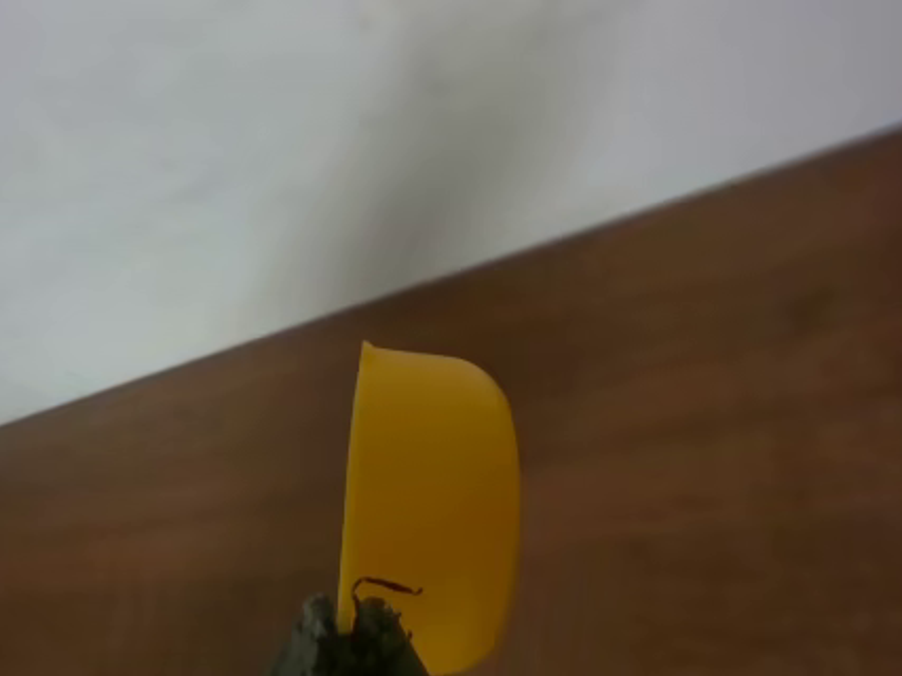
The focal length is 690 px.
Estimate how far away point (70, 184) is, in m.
0.314
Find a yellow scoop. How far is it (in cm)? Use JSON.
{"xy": [431, 482], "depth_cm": 11.2}
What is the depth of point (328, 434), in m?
0.385
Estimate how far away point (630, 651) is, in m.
0.259
